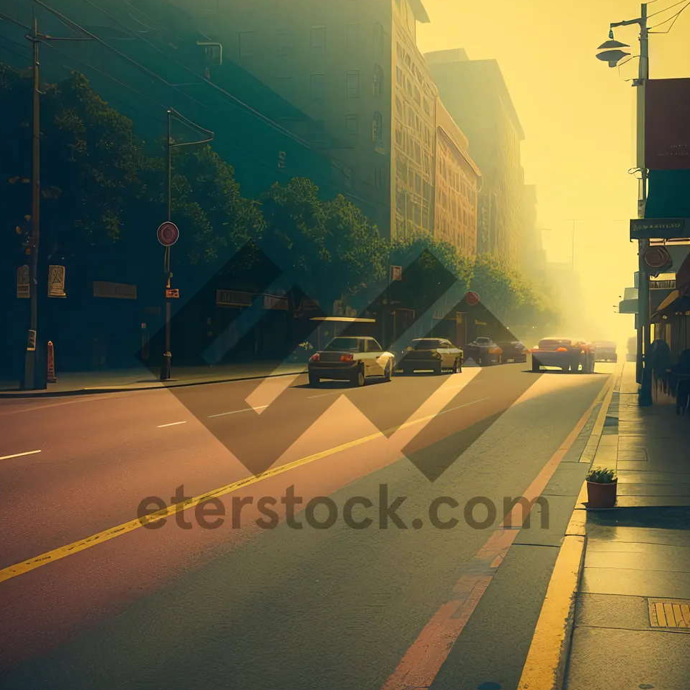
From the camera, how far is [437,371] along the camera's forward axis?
40263 millimetres

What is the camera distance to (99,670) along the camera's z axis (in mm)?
4477

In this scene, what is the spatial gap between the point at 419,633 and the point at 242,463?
22.8ft

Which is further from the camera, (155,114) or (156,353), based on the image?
(155,114)

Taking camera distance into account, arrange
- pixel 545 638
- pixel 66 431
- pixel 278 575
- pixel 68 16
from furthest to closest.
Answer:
1. pixel 68 16
2. pixel 66 431
3. pixel 278 575
4. pixel 545 638

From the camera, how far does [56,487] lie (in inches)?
387

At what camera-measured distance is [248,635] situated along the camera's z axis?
16.6 ft

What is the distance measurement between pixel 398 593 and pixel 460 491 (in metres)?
4.25

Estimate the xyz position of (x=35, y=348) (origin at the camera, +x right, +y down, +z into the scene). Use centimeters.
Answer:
(-828, 9, 2505)

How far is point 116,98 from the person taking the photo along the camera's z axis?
49806 mm

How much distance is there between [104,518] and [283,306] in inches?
2039

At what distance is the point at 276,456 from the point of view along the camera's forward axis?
1260 cm

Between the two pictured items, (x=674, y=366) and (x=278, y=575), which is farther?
(x=674, y=366)

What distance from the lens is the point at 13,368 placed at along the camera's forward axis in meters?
34.8

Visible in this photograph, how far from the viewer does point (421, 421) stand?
712 inches

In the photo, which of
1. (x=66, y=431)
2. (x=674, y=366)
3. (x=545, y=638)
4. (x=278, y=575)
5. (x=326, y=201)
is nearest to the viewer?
(x=545, y=638)

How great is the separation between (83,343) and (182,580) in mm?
36839

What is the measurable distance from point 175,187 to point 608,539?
35710mm

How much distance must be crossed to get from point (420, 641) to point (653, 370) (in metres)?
29.0

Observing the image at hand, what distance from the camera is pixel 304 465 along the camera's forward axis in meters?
11.8

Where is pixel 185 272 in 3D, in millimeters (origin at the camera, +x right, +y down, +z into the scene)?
(-7856, -3562, 46264)

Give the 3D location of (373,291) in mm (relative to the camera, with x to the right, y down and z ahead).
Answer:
(2222, -4250, 74306)

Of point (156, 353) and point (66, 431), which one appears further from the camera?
point (156, 353)
